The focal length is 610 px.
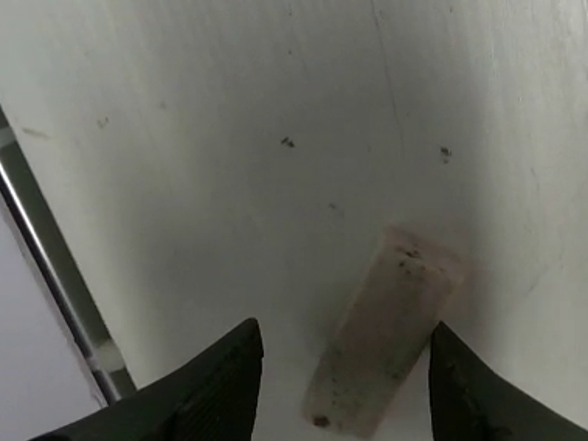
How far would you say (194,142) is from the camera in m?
0.144

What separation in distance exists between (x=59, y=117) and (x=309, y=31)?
65 mm

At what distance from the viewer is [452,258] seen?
136 millimetres

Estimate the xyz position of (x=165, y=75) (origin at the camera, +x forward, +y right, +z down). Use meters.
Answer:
(0.140, -0.028, -0.032)

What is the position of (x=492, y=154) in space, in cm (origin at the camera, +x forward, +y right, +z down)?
(12.5, 4.2, -1.4)

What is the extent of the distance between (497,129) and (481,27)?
2.0 cm

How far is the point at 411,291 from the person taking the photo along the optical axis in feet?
0.436

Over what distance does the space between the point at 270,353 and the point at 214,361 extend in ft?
0.148

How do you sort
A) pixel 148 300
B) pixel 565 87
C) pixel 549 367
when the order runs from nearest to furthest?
1. pixel 565 87
2. pixel 549 367
3. pixel 148 300

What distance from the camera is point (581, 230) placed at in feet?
0.410

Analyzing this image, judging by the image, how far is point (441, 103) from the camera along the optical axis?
12.5cm

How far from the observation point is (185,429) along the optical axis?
89mm

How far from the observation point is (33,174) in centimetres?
16.0

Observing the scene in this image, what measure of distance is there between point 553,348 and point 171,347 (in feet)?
0.327

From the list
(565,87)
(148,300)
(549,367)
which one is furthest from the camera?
(148,300)

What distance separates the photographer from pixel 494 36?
117 mm

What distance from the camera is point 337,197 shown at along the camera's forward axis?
13.9cm

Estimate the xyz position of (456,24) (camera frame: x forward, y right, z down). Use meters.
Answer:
(0.119, 0.032, -0.038)

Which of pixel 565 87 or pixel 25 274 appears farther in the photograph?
pixel 25 274

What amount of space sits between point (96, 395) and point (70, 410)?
0.012 meters

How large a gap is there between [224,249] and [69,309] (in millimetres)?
51

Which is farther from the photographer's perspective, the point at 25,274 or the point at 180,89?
the point at 25,274

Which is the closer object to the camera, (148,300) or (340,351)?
(340,351)
